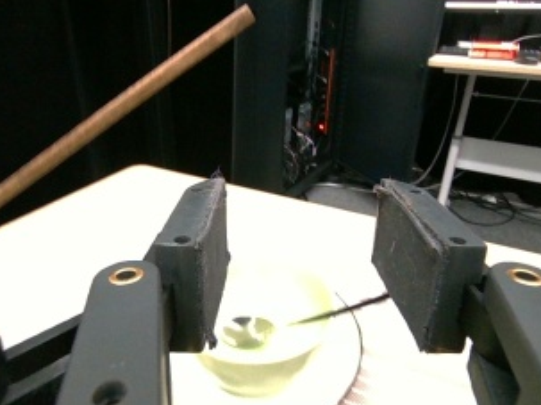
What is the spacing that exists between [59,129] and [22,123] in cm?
11.9

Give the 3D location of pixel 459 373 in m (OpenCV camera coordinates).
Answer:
(0.156, 0.141, 0.319)

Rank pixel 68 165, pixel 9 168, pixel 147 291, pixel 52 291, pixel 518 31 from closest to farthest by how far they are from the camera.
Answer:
pixel 147 291 < pixel 52 291 < pixel 9 168 < pixel 68 165 < pixel 518 31

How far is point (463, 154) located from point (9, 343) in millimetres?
1790

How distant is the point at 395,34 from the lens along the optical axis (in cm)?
157.5

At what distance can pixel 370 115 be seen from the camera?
5.958 feet

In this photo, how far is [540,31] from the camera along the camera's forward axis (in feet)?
5.02

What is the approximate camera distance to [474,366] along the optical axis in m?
0.07

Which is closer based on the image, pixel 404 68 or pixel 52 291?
pixel 52 291

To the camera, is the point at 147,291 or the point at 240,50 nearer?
the point at 147,291

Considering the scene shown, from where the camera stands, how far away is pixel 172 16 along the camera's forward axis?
1384 millimetres

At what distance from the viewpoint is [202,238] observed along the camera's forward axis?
0.246 ft

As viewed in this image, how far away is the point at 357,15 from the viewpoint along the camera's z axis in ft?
5.79

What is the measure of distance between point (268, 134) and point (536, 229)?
4.169ft

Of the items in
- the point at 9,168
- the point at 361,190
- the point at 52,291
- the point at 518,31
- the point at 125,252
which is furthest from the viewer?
the point at 361,190

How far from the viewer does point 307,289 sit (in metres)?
0.32

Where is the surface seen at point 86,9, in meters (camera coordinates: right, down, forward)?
(-0.572, -0.601, 1.193)

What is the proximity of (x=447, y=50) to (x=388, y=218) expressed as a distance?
1598 mm

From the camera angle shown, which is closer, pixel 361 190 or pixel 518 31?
pixel 518 31

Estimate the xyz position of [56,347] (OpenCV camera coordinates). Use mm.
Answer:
(-36, 24, 65)

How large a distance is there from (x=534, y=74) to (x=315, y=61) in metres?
1.03

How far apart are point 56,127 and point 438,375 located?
123.9cm

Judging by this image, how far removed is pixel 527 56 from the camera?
49.31 inches
